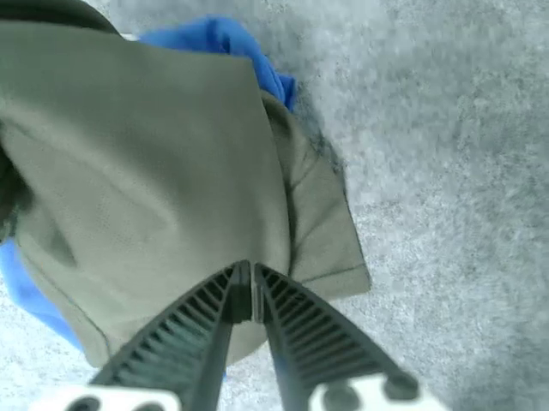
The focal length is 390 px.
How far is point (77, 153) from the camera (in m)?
0.127
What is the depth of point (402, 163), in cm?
24.9
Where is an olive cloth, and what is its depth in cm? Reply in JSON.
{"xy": [166, 171], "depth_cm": 14.4}
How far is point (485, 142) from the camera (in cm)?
23.8
